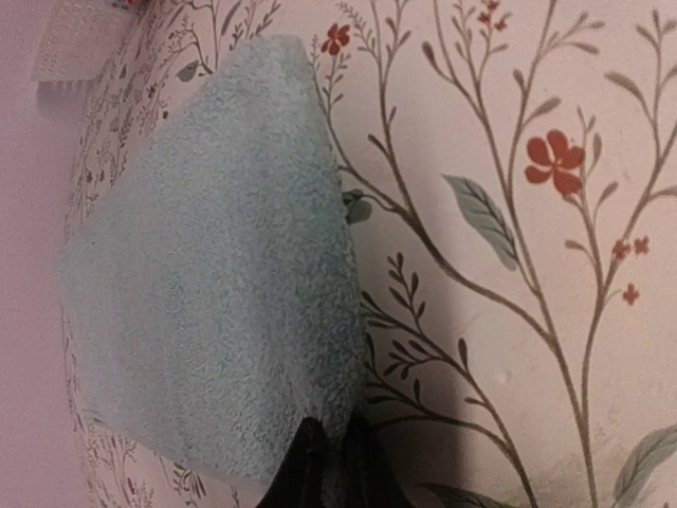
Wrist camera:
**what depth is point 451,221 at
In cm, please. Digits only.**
8.6

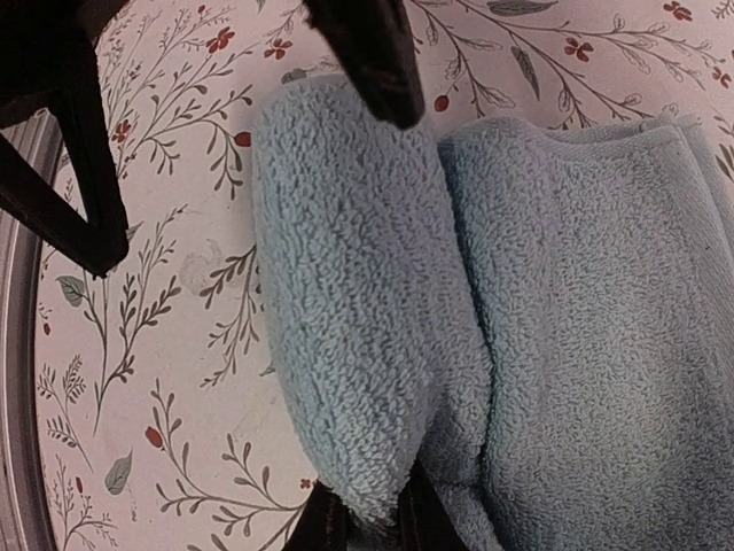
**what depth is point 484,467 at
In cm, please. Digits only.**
9.3

